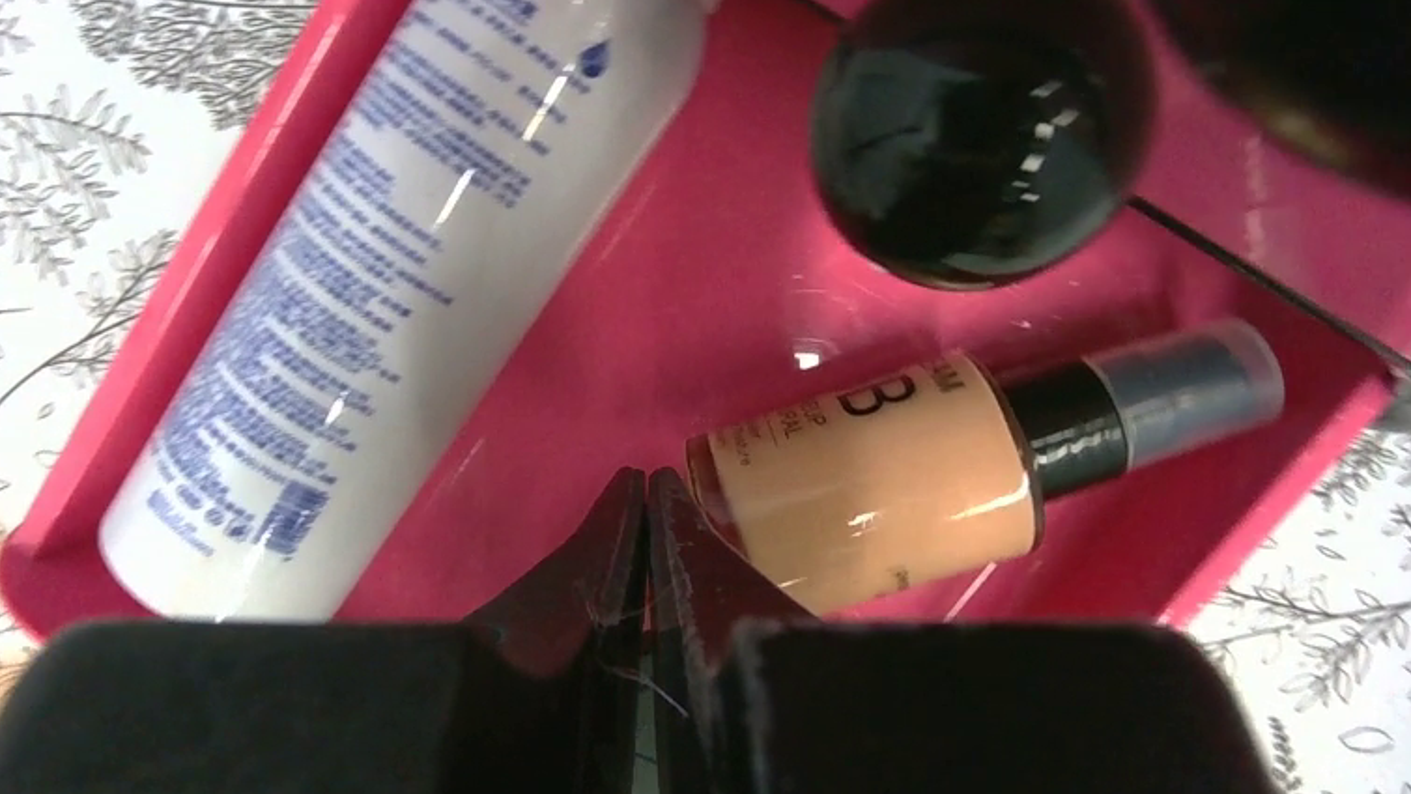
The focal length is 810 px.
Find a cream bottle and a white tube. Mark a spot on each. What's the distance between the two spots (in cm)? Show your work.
Cream bottle: at (877, 488), depth: about 13.0 cm
White tube: at (529, 79), depth: about 11.5 cm
Gap across the image: about 8.1 cm
Depth gap = 13.0 - 11.5 = 1.5 cm
Total distance = sqrt(gap across the image^2 + depth gap^2) = sqrt(8.1^2 + 1.5^2) = 8.2 cm
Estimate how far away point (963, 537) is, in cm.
13.1
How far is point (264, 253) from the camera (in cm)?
12.8
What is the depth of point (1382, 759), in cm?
17.5
